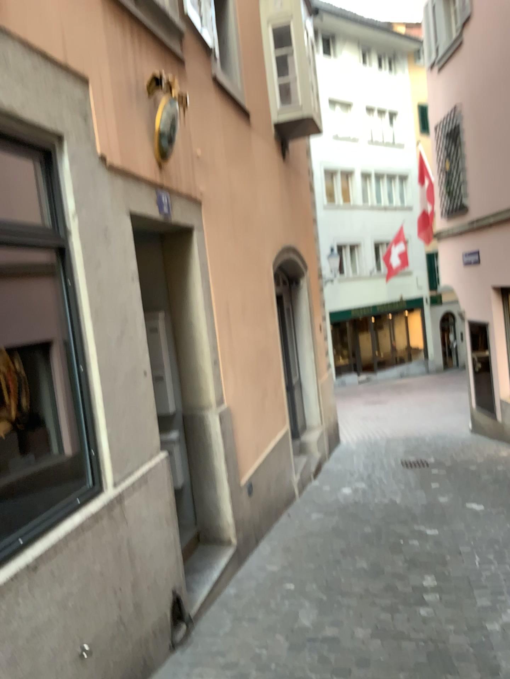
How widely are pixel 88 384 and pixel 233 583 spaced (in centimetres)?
210

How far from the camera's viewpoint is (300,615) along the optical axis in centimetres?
346

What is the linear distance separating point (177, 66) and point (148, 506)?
3027 millimetres

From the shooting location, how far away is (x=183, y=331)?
4.35m

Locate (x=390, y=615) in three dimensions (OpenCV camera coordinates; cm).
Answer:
(79, 164, 337)

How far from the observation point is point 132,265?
319 centimetres

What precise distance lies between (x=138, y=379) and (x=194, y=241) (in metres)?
1.44

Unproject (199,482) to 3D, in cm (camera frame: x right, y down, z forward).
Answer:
(-44, 112, 442)

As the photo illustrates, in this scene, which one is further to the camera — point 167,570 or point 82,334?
point 167,570

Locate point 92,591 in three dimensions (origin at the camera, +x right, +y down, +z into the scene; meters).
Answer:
(-0.70, 1.09, 2.46)

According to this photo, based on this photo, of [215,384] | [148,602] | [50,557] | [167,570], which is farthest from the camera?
[215,384]

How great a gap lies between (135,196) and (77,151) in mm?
634

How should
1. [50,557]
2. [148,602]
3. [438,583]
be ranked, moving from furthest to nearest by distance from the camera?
[438,583]
[148,602]
[50,557]

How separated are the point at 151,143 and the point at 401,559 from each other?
3.37 m

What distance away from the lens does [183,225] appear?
13.2 feet

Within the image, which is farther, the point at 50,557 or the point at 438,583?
the point at 438,583

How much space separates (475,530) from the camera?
184 inches

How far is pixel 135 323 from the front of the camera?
10.4 feet

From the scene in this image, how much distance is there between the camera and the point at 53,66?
2.57m

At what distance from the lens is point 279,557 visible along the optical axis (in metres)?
4.43

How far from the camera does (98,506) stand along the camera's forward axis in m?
2.58

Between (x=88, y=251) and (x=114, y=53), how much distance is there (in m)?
1.22
